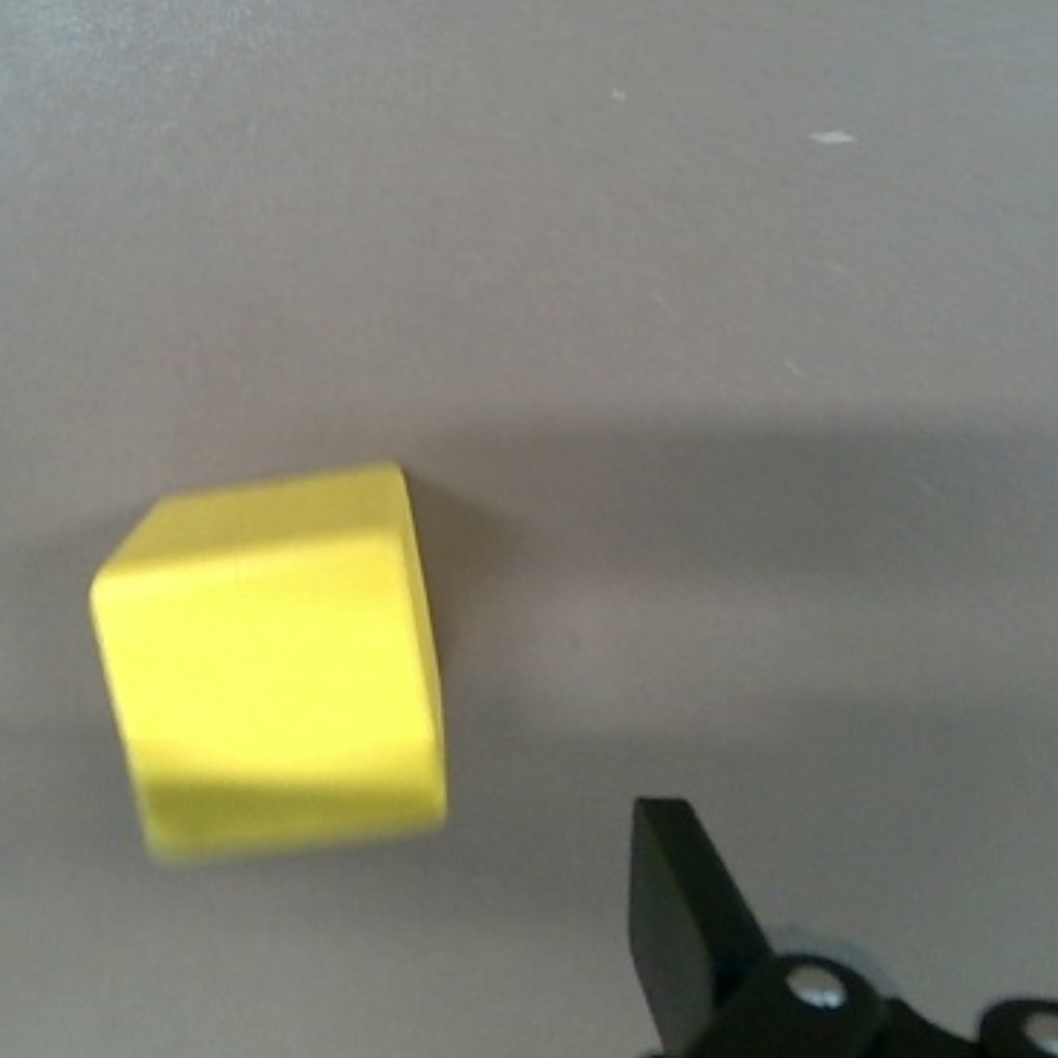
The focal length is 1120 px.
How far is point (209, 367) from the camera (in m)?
0.211
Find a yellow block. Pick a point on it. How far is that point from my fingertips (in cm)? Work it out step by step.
Where the fingertips would meet: at (314, 825), depth ≈ 16.4 cm
Yellow block: at (281, 664), depth ≈ 16.6 cm
Forward = object depth − fingertip depth = 16.6 − 16.4 = 0.2 cm
Right of the fingertips ≈ -0.5 cm
Down from the fingertips ≈ -2.3 cm
Distance = √(forward² + right² + down²) = √(0.2² + (-0.5)² + (-2.3)²) = 2.4 cm
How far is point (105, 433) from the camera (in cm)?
21.4
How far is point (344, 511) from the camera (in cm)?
18.2
